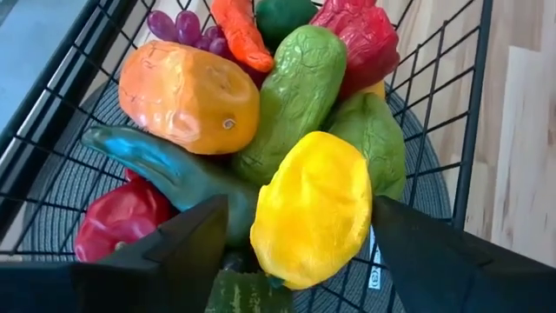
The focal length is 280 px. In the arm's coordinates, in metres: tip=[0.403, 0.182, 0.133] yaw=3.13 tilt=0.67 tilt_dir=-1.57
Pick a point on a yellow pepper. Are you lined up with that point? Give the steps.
Yellow pepper: pixel (313, 209)
Going straight down, the gripper lands at: (305, 208)
Offset right in the image ~ 0.003 m
Offset up in the image ~ -0.001 m
Image right, in the arm's axes = (cos(yaw), sin(yaw)) = (cos(3.13), sin(3.13)) = (-1.000, 0.012)
Image up, in the arm's axes = (-sin(yaw), cos(yaw)) = (-0.012, -1.000)
Move = offset right * image right + offset up * image up = 0.003 * (-1.000, 0.012) + (-0.001) * (-0.012, -1.000) = (-0.003, 0.001) m
New position = tip + move = (0.403, 0.182) + (-0.003, 0.001) = (0.400, 0.183) m
Length of the move = sqrt((-0.003)**2 + 0.001**2) = 0.003 m
Lined up (within 0.02 m)? 0.003 < 0.02, so yes
